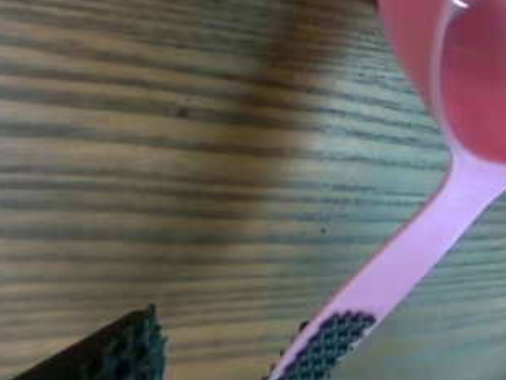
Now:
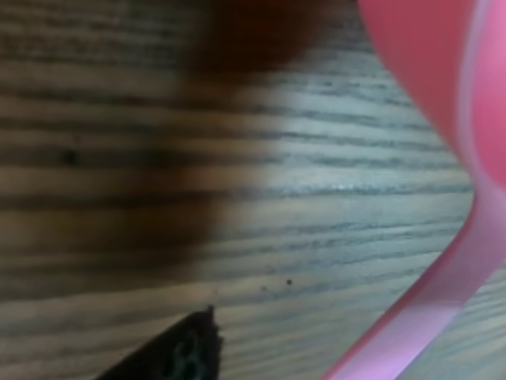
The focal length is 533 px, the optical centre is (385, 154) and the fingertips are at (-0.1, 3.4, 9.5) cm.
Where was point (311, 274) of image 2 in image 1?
[341, 226]
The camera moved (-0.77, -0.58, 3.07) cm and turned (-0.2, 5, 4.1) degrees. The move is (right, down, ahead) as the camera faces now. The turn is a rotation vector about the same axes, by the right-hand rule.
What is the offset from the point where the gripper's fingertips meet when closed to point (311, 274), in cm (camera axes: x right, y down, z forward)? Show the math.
Same point in image 1: (341, 226)
Lens distortion: small
Without the rotation = (341, 226) rotated by (0.2, -5, -4.1) degrees = (299, 230)
Parallax in y = 230 − 274 = -44 px
Pixels from centre = 230 − 154 = 76 px
Depth = (focal length × move down − pixels from centre × move ahead) ÷ parallax = (533 × (-0.58) − 76 × 3.07) ÷ (-44) = (-309.14 − 233.32) ÷ (-44) = -542.46 ÷ (-44) = 12.3 cm
Right of the camera = (x − centre x) × depth ÷ focal length = (311 − 385) × 12.3 ÷ 533 = -1.7 cm
Down from the camera = (y − centre y) × depth ÷ focal length = (274 − 154) × 12.3 ÷ 533 = 2.8 cm
From the fingertips = (right, down, depth) − fingertips = (-1.7, 2.8, 12.3) − (-0.1, 3.4, 9.5) = (-1.6, -0.6, 2.8) cm
Between the fingers? no
